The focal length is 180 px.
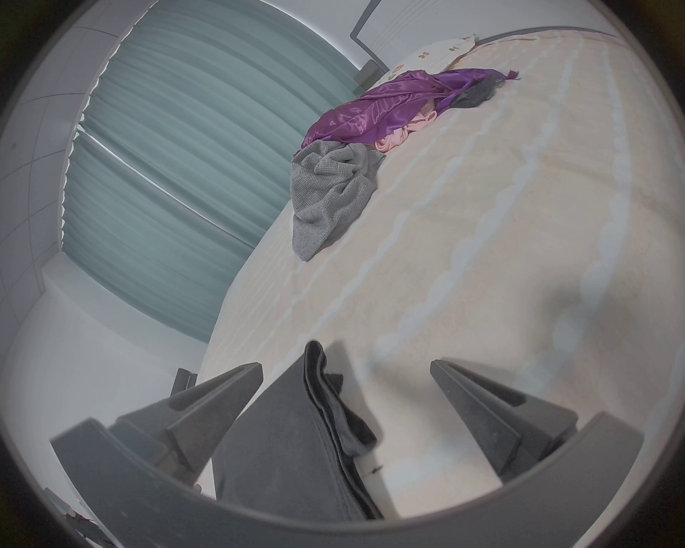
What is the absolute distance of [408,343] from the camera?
0.113m

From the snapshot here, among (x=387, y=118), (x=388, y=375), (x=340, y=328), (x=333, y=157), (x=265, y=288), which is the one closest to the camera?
(x=388, y=375)

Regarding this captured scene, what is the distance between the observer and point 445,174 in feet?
0.522

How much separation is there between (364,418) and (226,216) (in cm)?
167.2

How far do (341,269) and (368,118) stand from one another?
0.295 m

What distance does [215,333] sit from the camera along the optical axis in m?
0.838

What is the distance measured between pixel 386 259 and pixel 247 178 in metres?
1.495

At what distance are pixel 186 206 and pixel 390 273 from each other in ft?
5.816

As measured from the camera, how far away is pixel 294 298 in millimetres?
276

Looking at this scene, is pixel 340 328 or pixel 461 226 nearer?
pixel 461 226

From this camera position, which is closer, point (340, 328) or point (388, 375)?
point (388, 375)

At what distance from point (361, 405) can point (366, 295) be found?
0.089 meters

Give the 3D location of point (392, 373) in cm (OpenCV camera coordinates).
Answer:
(3.3, 6.4, 11.0)

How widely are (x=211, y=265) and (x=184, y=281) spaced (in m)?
0.402

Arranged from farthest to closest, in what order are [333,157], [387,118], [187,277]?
[187,277] → [387,118] → [333,157]

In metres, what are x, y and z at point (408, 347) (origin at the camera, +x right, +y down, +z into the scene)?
(0.043, 0.047, 0.112)

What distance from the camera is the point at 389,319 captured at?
0.439 feet

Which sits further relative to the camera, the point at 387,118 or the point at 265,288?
the point at 265,288

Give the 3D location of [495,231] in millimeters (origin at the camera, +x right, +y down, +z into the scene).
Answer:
(101, -28, 99)

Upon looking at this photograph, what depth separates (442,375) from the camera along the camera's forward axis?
0.075m

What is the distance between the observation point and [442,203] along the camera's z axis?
14.6cm

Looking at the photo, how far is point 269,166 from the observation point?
1.225m

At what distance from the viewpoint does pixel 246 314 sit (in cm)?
47.0
